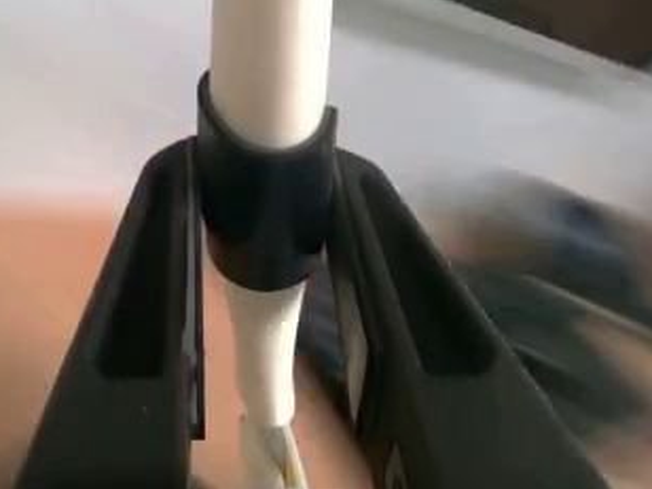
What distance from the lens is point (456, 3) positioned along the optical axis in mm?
793

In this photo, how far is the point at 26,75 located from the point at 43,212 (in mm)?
185

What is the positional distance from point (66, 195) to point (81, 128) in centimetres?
10.0

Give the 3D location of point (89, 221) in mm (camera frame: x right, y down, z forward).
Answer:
(-286, -28, 800)

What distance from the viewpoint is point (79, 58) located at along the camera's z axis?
657 millimetres

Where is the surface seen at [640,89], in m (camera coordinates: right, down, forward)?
(0.484, -0.244, 1.151)

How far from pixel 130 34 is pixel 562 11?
548mm

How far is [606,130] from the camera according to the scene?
3.903 feet

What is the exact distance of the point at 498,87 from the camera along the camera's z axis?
955 mm

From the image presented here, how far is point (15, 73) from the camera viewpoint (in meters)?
0.63

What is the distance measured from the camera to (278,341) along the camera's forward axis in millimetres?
130

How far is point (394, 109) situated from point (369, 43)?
135 millimetres

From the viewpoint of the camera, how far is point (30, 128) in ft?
2.25

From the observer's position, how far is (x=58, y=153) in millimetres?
735

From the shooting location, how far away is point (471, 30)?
84.1 centimetres

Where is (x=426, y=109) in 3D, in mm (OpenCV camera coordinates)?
(126, -176, 914)
